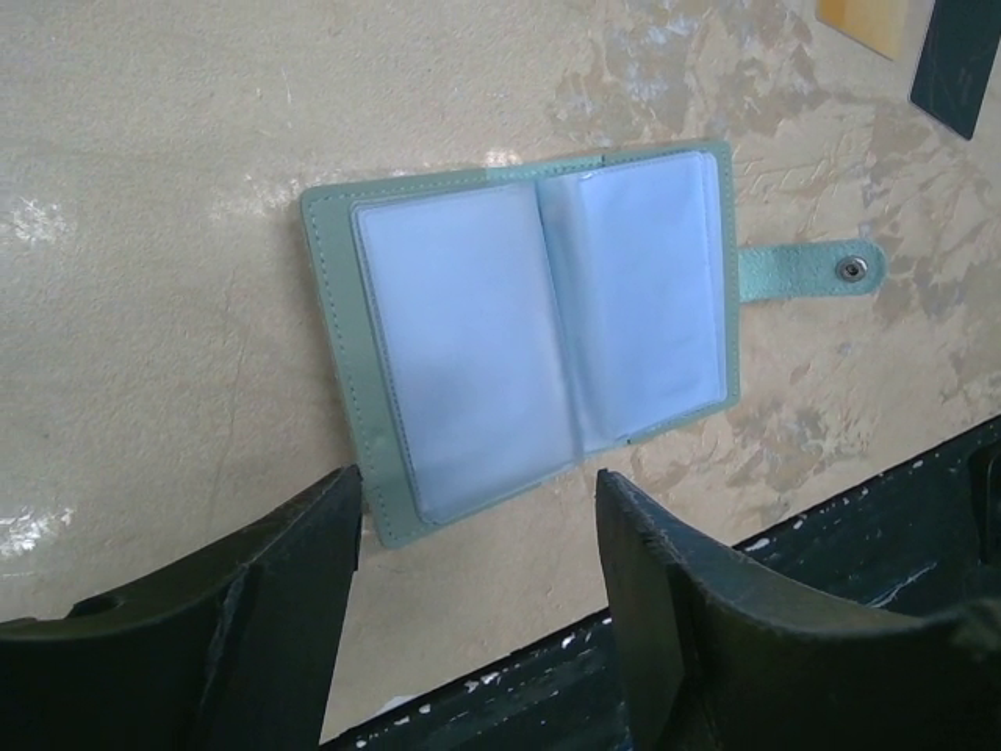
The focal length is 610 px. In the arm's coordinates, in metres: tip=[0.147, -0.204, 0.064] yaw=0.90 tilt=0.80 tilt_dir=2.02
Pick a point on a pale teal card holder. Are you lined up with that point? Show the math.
Pale teal card holder: at (534, 319)
Where the gripper would land if lowered vertically: (429, 446)
Error right in the image ≈ 0.037 m
Error up in the image ≈ 0.037 m
Image right, in the arm's axes = (cos(yaw), sin(yaw)) = (cos(0.90), sin(0.90)) = (0.622, 0.783)
Image up, in the arm's axes = (-sin(yaw), cos(yaw)) = (-0.783, 0.622)
Move = error right × image right + error up × image up = 0.037 × (0.622, 0.783) + 0.037 × (-0.783, 0.622) = (-0.006, 0.052) m
Goal = tip + move = (0.147, -0.204) + (-0.006, 0.052) = (0.141, -0.152) m
Length of the move = √((-0.006)² + 0.052²) = 0.052 m
Lined up (within 0.02 m)? 0.052 ≥ 0.02, so no
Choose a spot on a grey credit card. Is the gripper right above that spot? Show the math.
Grey credit card: at (964, 30)
Where the gripper would land if lowered vertically: (429, 446)
Error right in the image ≈ 0.264 m
Error up in the image ≈ 0.169 m
Image right, in the arm's axes = (cos(yaw), sin(yaw)) = (cos(0.90), sin(0.90)) = (0.622, 0.783)
Image up, in the arm's axes = (-sin(yaw), cos(yaw)) = (-0.783, 0.622)
Move = error right × image right + error up × image up = 0.264 × (0.622, 0.783) + 0.169 × (-0.783, 0.622) = (0.032, 0.312) m
Goal = tip + move = (0.147, -0.204) + (0.032, 0.312) = (0.179, 0.108) m
Length of the move = √(0.032² + 0.312²) = 0.314 m
Lined up (within 0.02 m)? 0.314 ≥ 0.02, so no
